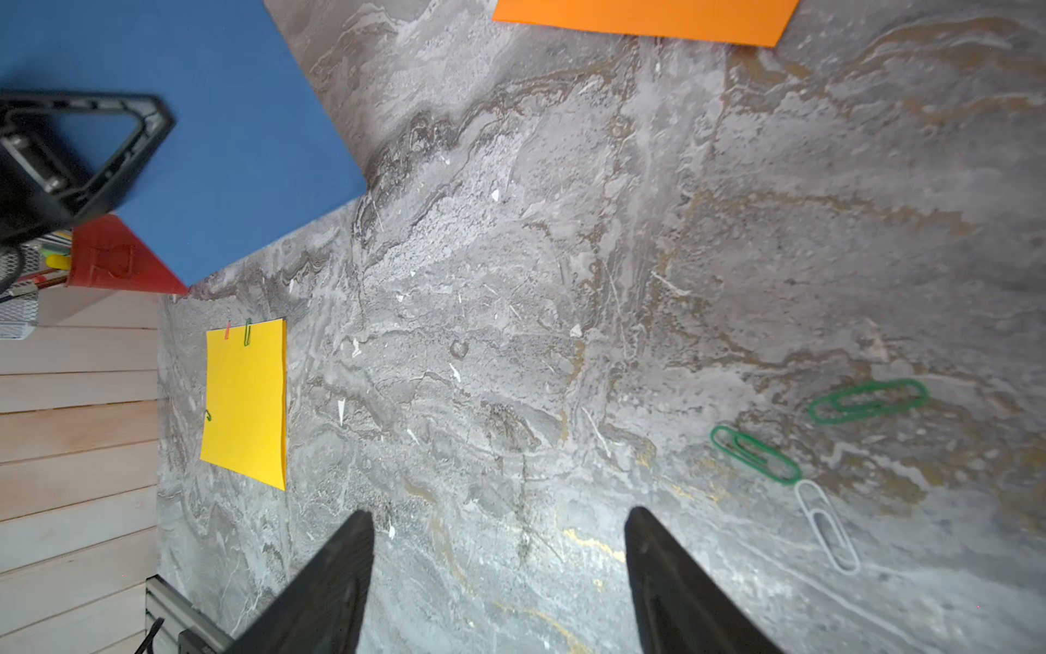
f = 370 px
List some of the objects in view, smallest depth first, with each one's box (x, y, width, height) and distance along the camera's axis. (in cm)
- green paper clip: [807, 379, 122, 46], 12.2 cm
- green paper clip: [710, 426, 92, 60], 13.5 cm
- blue paper: [0, 0, 366, 285], 23.3 cm
- yellow paper: [200, 319, 86, 171], 39.6 cm

